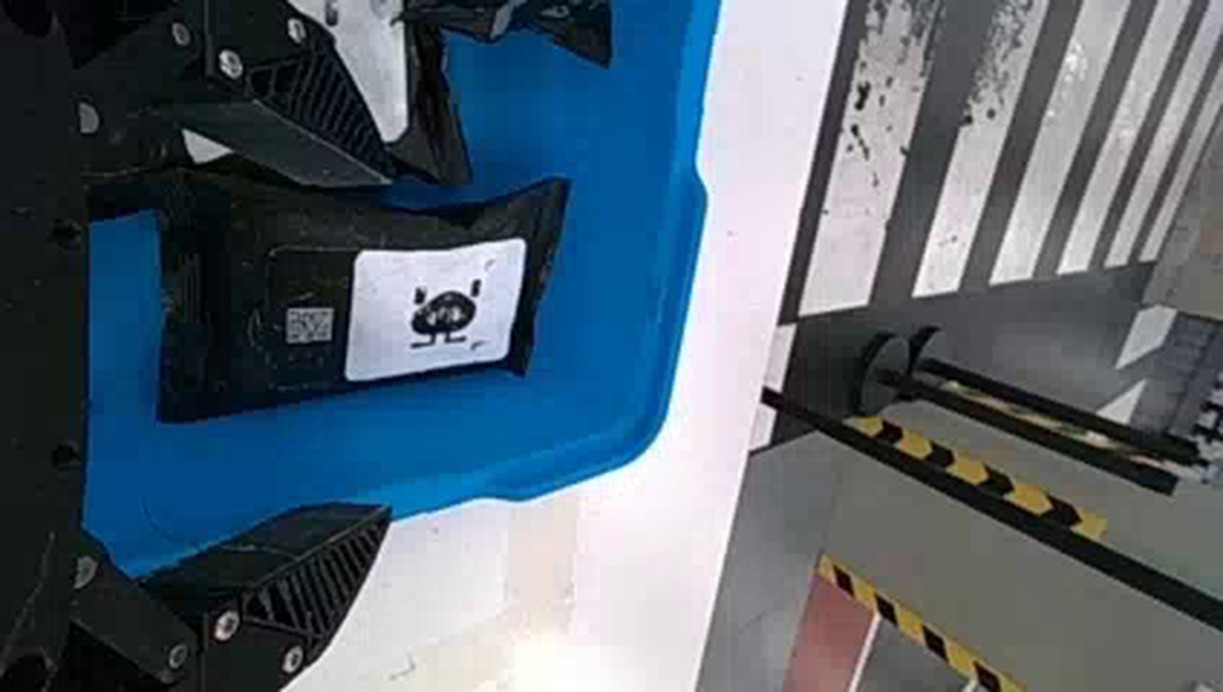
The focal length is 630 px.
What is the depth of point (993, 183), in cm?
245.2
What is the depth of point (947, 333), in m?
2.668
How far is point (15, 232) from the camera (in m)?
0.082
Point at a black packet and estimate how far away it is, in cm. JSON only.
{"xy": [338, 295], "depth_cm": 19.8}
